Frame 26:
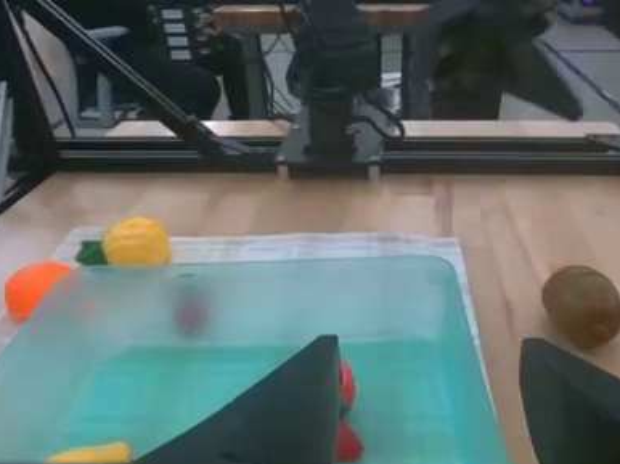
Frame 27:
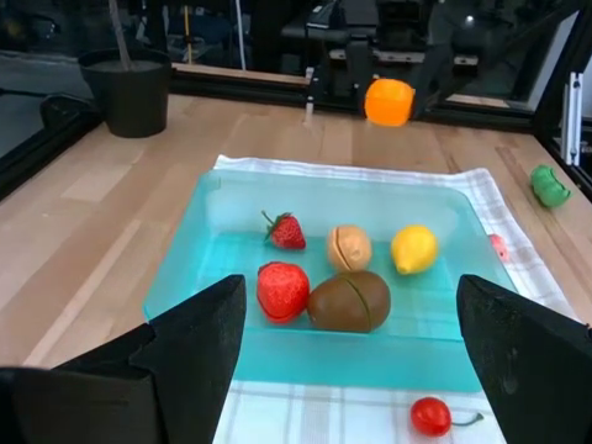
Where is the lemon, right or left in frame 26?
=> left
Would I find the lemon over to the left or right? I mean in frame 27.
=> right
